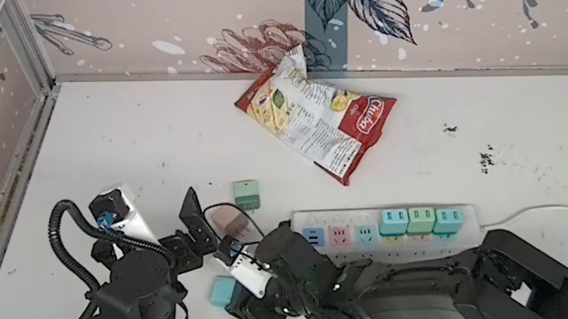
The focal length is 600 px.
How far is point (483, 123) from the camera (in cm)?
116.3
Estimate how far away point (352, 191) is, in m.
1.062
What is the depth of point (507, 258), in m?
0.555
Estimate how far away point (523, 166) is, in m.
1.087
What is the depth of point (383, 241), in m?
0.953
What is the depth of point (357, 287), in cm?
71.6
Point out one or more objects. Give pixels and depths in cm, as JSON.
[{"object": "red white chips bag", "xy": [337, 129], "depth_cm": 108.5}]
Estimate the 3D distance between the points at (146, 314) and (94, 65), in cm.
78.6
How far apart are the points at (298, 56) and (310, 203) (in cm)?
29.2
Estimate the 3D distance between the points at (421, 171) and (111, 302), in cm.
65.0
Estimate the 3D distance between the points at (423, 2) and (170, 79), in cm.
53.7
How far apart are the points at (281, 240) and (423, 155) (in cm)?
44.1
